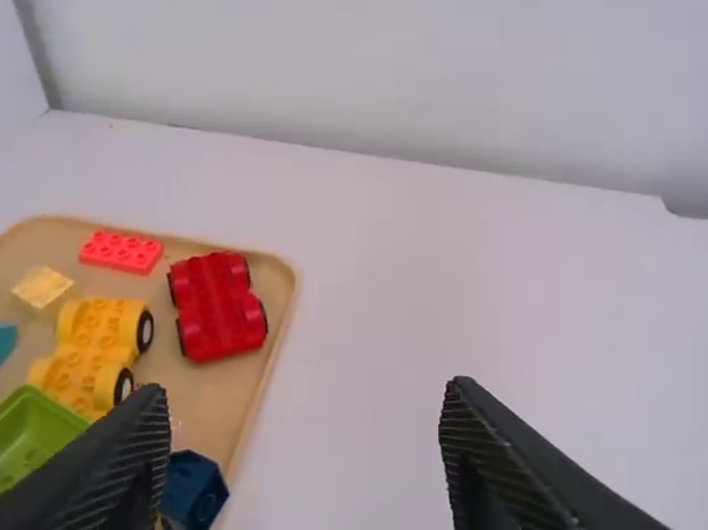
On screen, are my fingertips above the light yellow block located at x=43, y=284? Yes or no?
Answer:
No.
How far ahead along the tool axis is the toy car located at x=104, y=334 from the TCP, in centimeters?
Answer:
20.5 centimeters.
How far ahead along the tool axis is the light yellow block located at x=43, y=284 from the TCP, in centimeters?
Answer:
25.4 centimeters.
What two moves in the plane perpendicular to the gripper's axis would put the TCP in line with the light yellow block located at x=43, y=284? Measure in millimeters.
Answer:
Left: 199 millimeters, down: 138 millimeters.
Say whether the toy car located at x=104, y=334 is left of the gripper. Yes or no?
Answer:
Yes.
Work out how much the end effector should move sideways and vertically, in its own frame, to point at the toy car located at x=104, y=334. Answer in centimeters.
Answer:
Left: 13.6 centimeters, down: 14.6 centimeters.
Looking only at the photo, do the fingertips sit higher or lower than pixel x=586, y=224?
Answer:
Lower.
